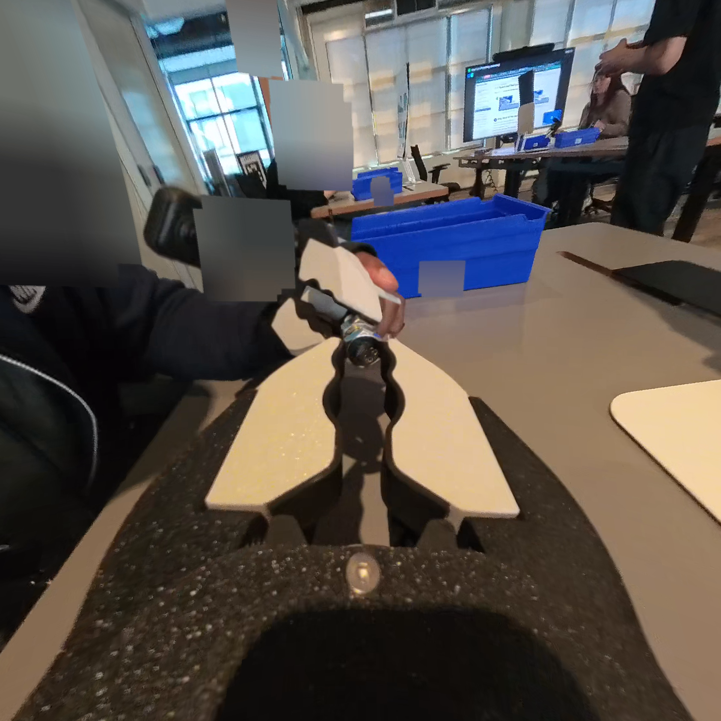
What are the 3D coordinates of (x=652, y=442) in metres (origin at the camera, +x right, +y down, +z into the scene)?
(0.201, 0.057, 0.208)

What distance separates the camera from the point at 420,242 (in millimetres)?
425

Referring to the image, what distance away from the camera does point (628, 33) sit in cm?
472.9

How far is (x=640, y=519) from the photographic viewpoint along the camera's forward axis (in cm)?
17.4

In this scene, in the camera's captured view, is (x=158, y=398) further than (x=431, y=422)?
Yes

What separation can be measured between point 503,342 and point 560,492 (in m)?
0.30

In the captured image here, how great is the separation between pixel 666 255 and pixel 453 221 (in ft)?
1.10

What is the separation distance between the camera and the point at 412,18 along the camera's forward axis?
4.69 m

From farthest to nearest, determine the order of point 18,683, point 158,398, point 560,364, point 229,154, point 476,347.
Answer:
point 229,154 → point 158,398 → point 476,347 → point 560,364 → point 18,683

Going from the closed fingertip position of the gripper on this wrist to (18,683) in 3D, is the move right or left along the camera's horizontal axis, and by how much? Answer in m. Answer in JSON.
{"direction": "left", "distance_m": 0.179}

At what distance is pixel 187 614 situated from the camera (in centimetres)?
4.5

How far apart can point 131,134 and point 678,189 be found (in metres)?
3.65

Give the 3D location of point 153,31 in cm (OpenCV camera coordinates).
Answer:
(-222.4, -354.2, 325.5)

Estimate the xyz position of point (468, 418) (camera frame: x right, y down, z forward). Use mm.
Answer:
(31, 17, 87)

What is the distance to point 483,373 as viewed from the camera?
11.93 inches

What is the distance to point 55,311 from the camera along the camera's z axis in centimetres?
27.5

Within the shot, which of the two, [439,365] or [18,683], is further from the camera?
[439,365]

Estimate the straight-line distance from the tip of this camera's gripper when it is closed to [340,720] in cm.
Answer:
12.0

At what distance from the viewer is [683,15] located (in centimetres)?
100.1

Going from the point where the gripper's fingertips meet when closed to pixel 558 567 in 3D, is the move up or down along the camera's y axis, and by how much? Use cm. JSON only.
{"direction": "down", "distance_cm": 4.6}

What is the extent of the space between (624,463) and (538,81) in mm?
6636

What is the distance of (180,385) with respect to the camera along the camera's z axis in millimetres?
411

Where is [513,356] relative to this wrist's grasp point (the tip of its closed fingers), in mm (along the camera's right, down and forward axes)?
(161, 4, 175)

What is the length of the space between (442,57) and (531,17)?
137.3 centimetres

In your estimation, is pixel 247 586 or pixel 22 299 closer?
pixel 247 586

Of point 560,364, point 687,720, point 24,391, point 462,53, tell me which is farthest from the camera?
point 462,53

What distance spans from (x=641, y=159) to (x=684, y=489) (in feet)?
5.63
